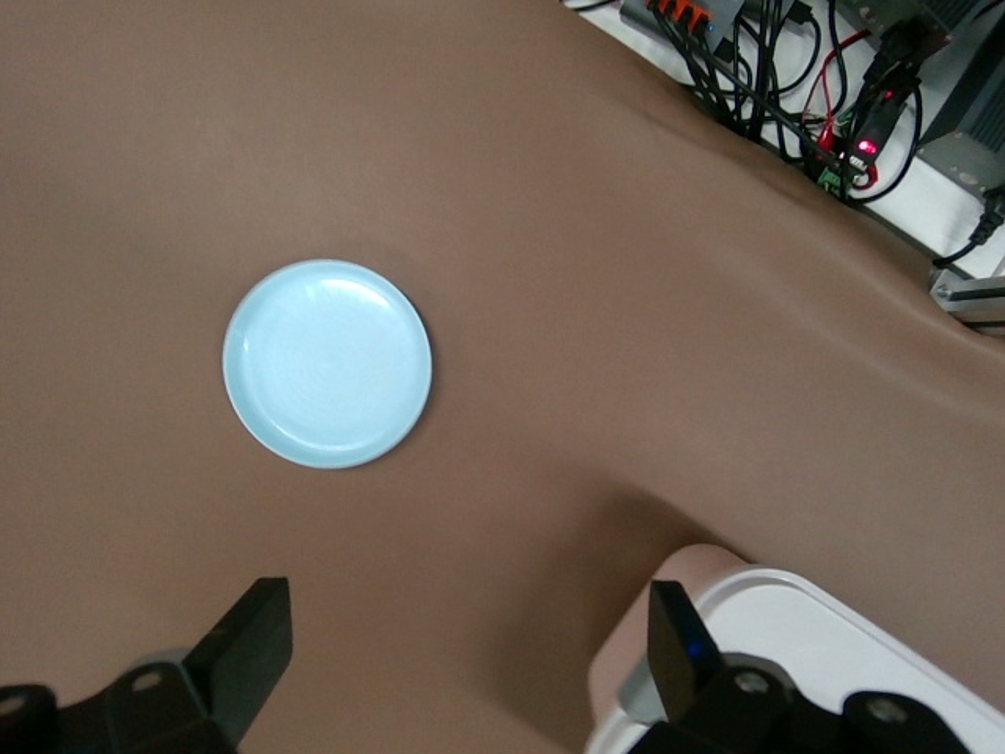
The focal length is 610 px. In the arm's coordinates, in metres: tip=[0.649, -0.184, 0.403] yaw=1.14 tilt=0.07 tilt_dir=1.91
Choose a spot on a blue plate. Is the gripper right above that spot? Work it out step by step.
Blue plate: at (327, 363)
Going straight down, the gripper lands at: (475, 434)
Error right in the picture ≈ -0.133 m
Error up in the picture ≈ 0.069 m
Picture right, in the arm's axes = (cos(yaw), sin(yaw)) = (cos(1.14), sin(1.14)) = (0.418, 0.909)
Picture up, in the arm's axes = (-sin(yaw), cos(yaw)) = (-0.909, 0.418)
Move = error right × picture right + error up × picture up = -0.133 × (0.418, 0.909) + 0.069 × (-0.909, 0.418) = (-0.118, -0.092) m
Goal = tip + move = (0.649, -0.184) + (-0.118, -0.092) = (0.531, -0.276) m
Distance to move = √((-0.118)² + (-0.092)²) = 0.150 m
Lined up (within 0.02 m)? 0.150 ≥ 0.02, so no
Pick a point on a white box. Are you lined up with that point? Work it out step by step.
White box: at (817, 622)
Going straight down, the gripper lands at: (475, 434)
Error right in the picture ≈ 0.243 m
Error up in the picture ≈ -0.125 m
Picture right, in the arm's axes = (cos(yaw), sin(yaw)) = (cos(1.14), sin(1.14)) = (0.418, 0.909)
Picture up, in the arm's axes = (-sin(yaw), cos(yaw)) = (-0.909, 0.418)
Move = error right × picture right + error up × picture up = 0.243 × (0.418, 0.909) + (-0.125) × (-0.909, 0.418) = (0.215, 0.169) m
Goal = tip + move = (0.649, -0.184) + (0.215, 0.169) = (0.864, -0.015) m
Distance to move = √(0.215² + 0.169²) = 0.273 m
Lined up (within 0.02 m)? 0.273 ≥ 0.02, so no
